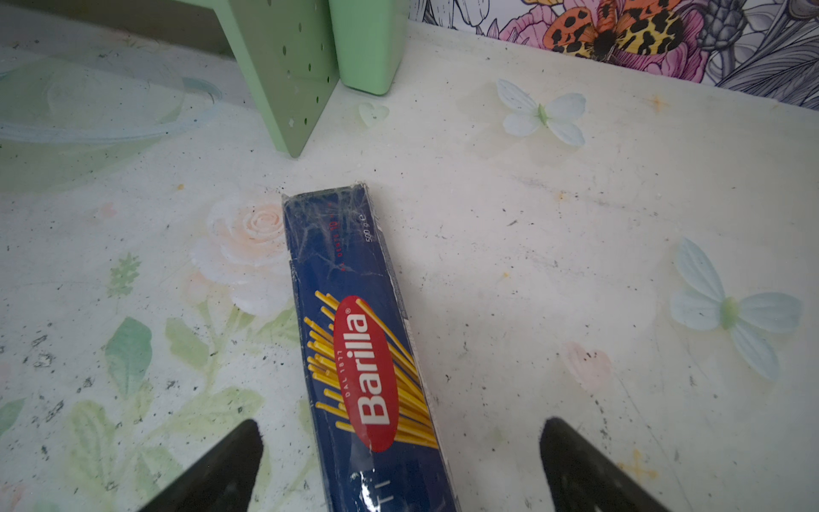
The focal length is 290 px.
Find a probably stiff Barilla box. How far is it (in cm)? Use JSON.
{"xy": [379, 450], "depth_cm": 15.3}
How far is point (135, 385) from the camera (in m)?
0.198
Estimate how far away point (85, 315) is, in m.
0.214
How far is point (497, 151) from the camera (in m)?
0.295
